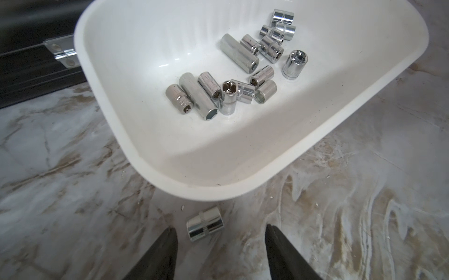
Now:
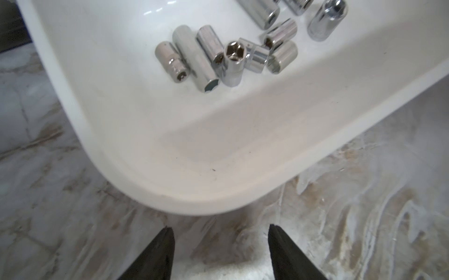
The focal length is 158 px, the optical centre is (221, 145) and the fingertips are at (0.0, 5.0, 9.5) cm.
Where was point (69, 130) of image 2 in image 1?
[87, 157]
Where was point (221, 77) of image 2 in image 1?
[219, 108]
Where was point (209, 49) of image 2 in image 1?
[208, 88]
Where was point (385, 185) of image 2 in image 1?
[368, 187]
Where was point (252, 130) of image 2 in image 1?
[248, 148]
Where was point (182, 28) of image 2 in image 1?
[186, 74]
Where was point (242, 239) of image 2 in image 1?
[248, 249]
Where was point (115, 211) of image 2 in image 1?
[125, 230]
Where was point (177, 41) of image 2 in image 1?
[183, 83]
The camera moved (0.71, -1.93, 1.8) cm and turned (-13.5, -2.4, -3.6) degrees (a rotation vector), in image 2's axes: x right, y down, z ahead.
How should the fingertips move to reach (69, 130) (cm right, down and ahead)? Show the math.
Match in image 1: (87, 157)
Lens distortion: small
Without the rotation = (87, 157) rotated by (13.5, 2.4, 3.6) degrees = (97, 112)
Disparity in x = 97 - 69 = 28 px
Pixels from centre = 97 - 221 = -124 px
Depth = (focal length * move right - pixels from centre * move ahead) / disparity = (158 * 0.71 - (-124) * 1.8) / 28 = (112.18 - (-223.2)) / 28 = 335.38 / 28 = 12.0 cm
Right of the camera = (x - centre x) * depth / focal length = (69 - 221) * 12.0 / 158 = -11.5 cm
Down from the camera = (y - centre y) * depth / focal length = (130 - 145) * 12.0 / 158 = -1.1 cm
From the fingertips = (right, down, depth) - fingertips = (-11.5, -1.1, 12.0) - (0.0, 5.0, 9.5) = (-11.5, -6.1, 2.5) cm
If I closed now, would that point be between the fingertips? no
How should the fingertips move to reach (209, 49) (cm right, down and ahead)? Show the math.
Match in image 1: (208, 88)
Lens distortion: small
Without the rotation = (208, 88) rotated by (13.5, 2.4, 3.6) degrees = (219, 41)
Disparity in x = 219 - 209 = 10 px
Pixels from centre = 219 - 221 = -2 px
Depth = (focal length * move right - pixels from centre * move ahead) / disparity = (158 * 0.71 - (-2) * 1.8) / 10 = (112.18 - (-3.6)) / 10 = 115.78 / 10 = 11.6 cm
Right of the camera ~ -0.9 cm
Down from the camera ~ -6.6 cm
From the fingertips = (right, down, depth) - fingertips = (-0.9, -6.6, 11.6) - (0.0, 5.0, 9.5) = (-0.9, -11.6, 2.1) cm
If I closed now, would that point be between the fingertips? no
